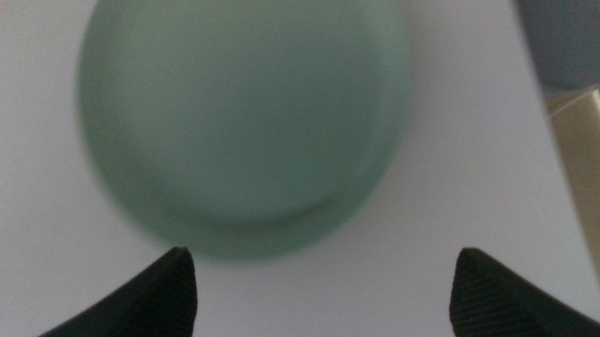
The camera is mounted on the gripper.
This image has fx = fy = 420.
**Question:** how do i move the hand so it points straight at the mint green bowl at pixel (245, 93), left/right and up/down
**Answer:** Before approaching the mint green bowl, the arm must first move 4.0 cm to the left and 2.5 cm up.

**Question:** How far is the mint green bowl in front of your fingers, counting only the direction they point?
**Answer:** Along the gripper's pointing direction, the mint green bowl lies ahead of the fingertips by 15.5 cm.

